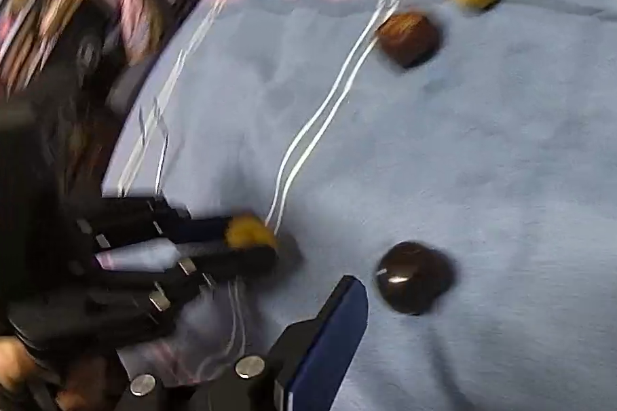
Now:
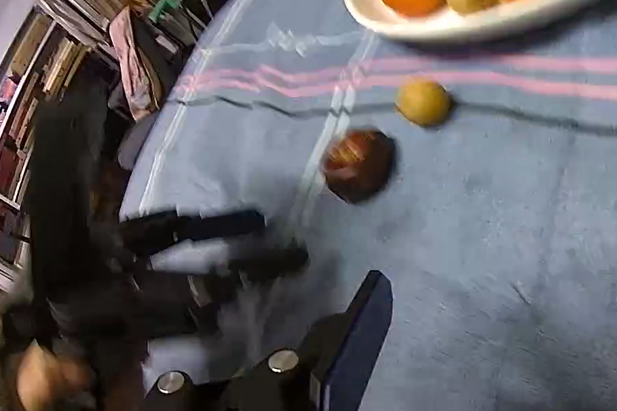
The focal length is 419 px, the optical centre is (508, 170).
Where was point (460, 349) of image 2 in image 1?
[493, 179]
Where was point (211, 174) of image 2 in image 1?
[247, 61]
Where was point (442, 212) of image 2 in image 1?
[482, 73]
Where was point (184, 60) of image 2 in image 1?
[188, 3]
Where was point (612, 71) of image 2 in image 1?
out of view
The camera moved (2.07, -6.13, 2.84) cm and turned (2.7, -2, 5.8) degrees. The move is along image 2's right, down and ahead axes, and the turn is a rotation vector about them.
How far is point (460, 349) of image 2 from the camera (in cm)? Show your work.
Match in image 1: (493, 179)
Lens distortion: too large to triangulate
Depth by eye ≈ 16.2 cm
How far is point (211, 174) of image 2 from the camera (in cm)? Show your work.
Match in image 1: (247, 61)
Lens distortion: too large to triangulate
Depth by eye ≈ 29.7 cm
